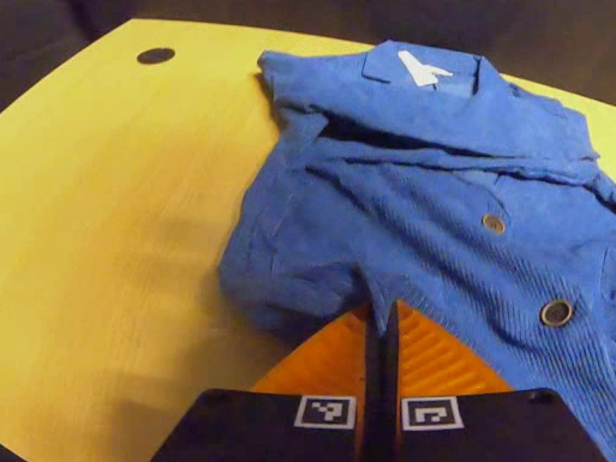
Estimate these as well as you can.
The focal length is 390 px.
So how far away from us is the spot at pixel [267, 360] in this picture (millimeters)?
220 millimeters.

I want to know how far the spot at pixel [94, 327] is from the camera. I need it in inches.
8.8 inches.

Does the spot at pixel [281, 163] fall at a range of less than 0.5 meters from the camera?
Yes.

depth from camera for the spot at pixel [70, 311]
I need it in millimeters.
227 millimeters.

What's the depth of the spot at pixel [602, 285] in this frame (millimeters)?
240 millimeters.

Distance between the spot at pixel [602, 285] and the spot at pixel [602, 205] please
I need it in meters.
0.123 meters.

